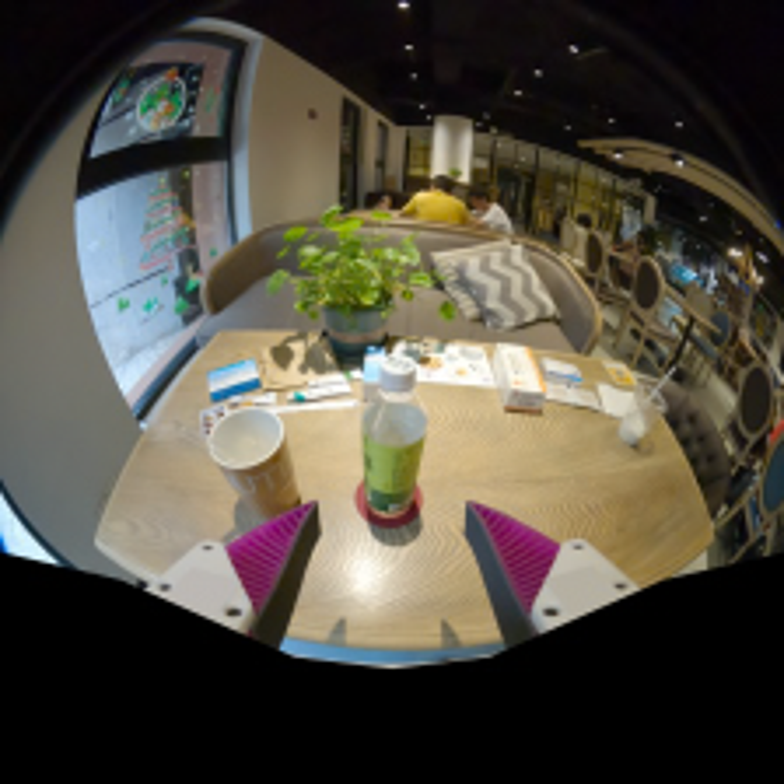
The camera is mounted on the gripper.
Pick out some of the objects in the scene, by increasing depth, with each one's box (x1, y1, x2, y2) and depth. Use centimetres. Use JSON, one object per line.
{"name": "plastic bottle", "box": [364, 357, 427, 518], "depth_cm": 27.5}
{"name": "paper cup", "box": [206, 410, 301, 518], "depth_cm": 33.9}
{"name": "red coaster", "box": [354, 483, 424, 528], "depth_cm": 37.8}
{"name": "clear plastic cup", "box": [620, 382, 665, 448], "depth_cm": 42.9}
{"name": "green potted plant", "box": [266, 206, 434, 357], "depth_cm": 51.0}
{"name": "white orange box", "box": [494, 343, 546, 413], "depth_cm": 52.9}
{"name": "grey chevron pillow", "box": [455, 245, 560, 332], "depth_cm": 124.5}
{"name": "grey sofa", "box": [196, 217, 602, 354], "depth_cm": 128.9}
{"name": "grey chevron pillow", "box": [430, 242, 511, 322], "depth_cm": 135.3}
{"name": "chair", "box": [584, 231, 630, 304], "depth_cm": 233.1}

